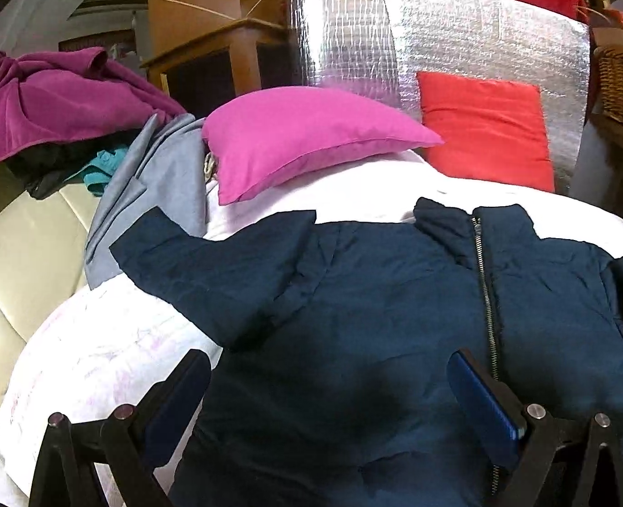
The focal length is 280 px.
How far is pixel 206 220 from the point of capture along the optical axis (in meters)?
0.500

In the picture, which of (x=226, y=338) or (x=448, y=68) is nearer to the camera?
(x=226, y=338)

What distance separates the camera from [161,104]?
600mm

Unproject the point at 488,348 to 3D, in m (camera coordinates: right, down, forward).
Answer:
(0.161, 0.085, 0.207)

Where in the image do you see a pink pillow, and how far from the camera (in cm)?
[301, 136], 39.2 cm

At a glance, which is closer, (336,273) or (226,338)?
(226,338)

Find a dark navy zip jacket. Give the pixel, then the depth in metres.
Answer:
(373,314), 0.257 metres

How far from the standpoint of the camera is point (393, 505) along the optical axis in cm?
11.5

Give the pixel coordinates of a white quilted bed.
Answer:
(100, 360)

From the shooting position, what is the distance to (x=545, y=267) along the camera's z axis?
252mm

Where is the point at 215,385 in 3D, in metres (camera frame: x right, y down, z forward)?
(-0.083, 0.110, 0.209)

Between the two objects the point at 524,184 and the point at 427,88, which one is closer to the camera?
the point at 524,184

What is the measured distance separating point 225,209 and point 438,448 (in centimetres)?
50.1

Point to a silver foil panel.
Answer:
(442, 36)

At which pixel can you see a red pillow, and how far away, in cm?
[483,127], 58.5 cm

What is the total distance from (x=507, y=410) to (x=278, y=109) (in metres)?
0.477

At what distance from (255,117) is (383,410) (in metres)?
0.435

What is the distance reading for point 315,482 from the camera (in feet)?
0.455

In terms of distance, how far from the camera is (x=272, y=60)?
72.4 cm

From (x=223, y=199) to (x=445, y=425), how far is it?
14.59 inches

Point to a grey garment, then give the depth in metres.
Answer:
[155, 186], 0.467 metres

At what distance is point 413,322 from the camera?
0.245 m

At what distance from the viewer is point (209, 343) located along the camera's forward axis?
0.857 ft
